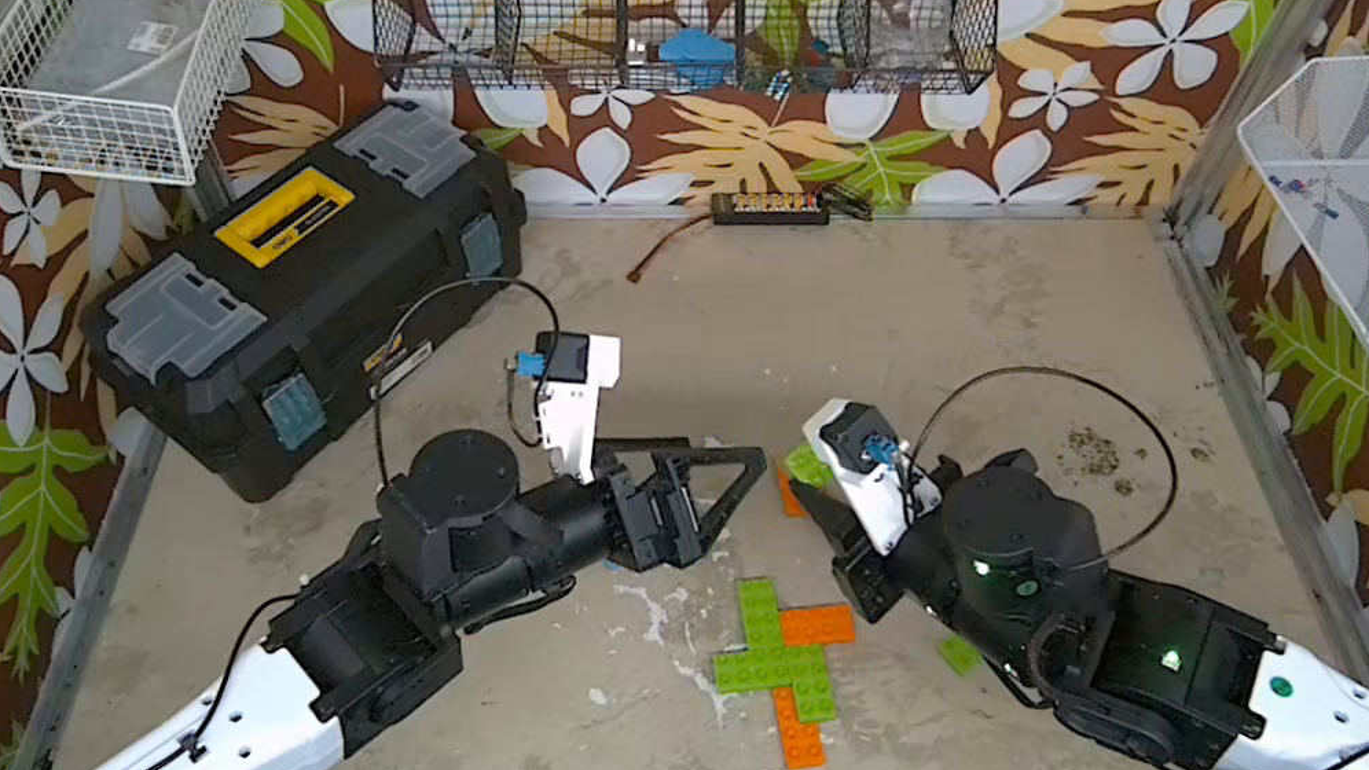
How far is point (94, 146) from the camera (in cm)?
80.1
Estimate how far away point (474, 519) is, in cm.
50.5
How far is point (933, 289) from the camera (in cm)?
116.8
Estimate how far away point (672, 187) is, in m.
1.251
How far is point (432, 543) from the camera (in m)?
0.504
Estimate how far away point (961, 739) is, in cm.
84.9
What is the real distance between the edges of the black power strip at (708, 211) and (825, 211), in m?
0.142
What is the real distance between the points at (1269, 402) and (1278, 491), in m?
0.134
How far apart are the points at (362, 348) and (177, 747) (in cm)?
52.1
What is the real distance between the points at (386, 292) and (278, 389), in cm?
13.5
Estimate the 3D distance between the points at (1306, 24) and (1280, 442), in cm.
44.0
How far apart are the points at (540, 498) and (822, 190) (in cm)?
75.6
